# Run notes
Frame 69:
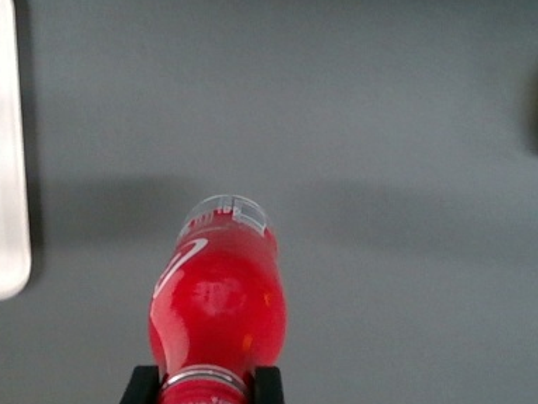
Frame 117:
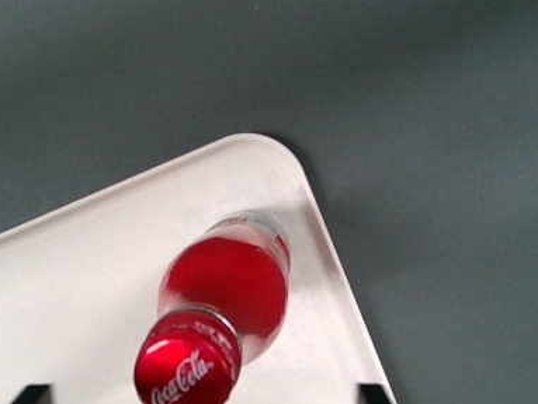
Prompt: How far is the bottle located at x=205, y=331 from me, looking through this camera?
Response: 151 millimeters.

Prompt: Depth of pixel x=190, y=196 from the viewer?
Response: 313 millimeters.

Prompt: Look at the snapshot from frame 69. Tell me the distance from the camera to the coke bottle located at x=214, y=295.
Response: 171 millimeters.

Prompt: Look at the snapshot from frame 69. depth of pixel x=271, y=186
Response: 437 millimeters.

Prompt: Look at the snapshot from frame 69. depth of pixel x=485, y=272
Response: 479 millimeters.

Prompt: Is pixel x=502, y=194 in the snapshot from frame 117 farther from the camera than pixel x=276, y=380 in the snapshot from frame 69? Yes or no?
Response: Yes.

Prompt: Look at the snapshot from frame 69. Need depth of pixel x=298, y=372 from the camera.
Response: 497 millimeters.

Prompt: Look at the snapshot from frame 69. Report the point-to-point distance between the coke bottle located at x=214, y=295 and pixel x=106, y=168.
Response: 278 millimeters.

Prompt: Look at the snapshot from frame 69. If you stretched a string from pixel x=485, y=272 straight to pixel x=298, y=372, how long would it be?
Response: 187 millimeters.

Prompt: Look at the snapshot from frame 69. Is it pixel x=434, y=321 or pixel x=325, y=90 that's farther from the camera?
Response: Pixel x=434, y=321.

